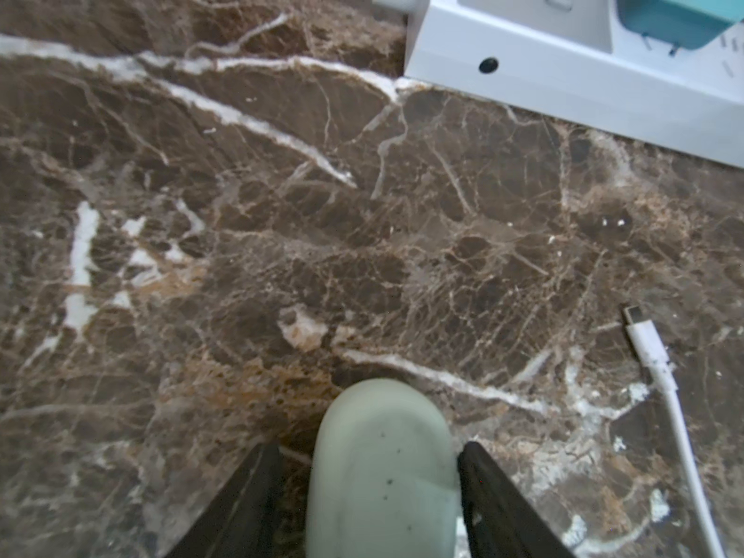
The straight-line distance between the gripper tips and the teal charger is 0.188m.
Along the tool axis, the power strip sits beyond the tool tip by 0.088m.
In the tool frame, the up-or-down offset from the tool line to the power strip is 0.091m up.
